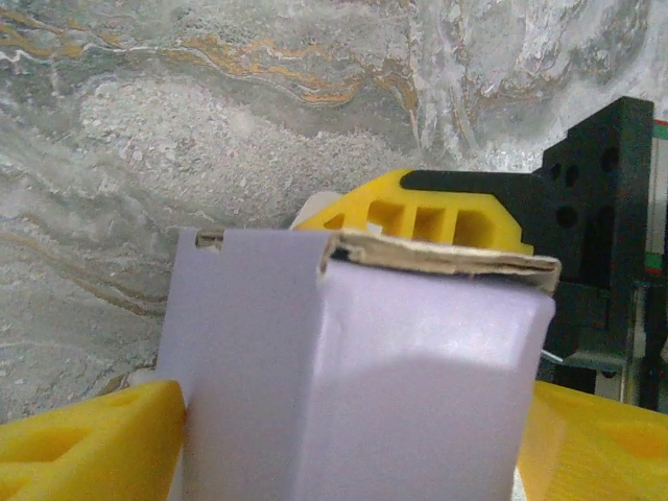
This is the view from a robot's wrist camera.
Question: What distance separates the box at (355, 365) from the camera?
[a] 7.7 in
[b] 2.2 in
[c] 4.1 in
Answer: b

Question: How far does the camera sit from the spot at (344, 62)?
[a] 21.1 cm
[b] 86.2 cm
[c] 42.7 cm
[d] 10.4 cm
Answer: a

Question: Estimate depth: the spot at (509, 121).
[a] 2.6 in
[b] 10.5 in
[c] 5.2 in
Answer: b

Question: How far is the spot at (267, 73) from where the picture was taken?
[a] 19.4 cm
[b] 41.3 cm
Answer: a

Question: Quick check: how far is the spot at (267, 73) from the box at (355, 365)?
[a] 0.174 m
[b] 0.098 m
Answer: a

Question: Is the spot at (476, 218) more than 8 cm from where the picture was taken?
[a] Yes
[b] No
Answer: a

